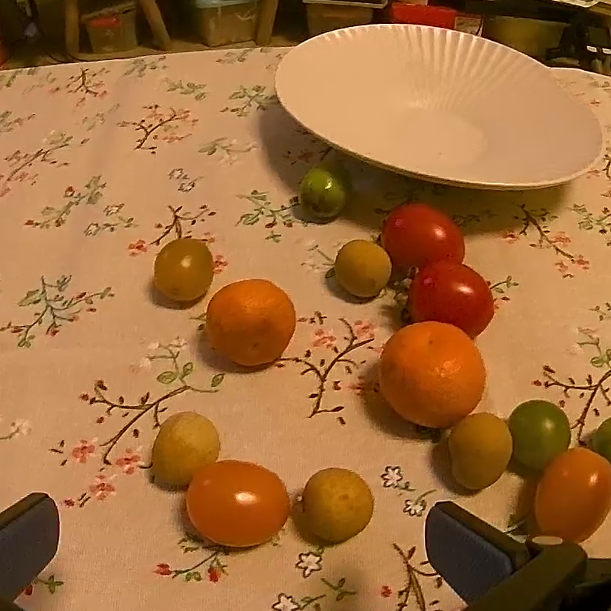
Which side edge of the image is the orange fruit at (x=432, y=374) not nearer to than the orange-yellow tomato at (x=235, y=502), right or left?

Left

If a sideways scanning beam hits the orange-yellow tomato at (x=235, y=502) after the orange fruit at (x=432, y=374), is it travelling toward the left or right?

Left

Moving sideways, through which edge could the white ribbed plate at (x=445, y=106) leave the frame after the shorter trip: right or left?

Right

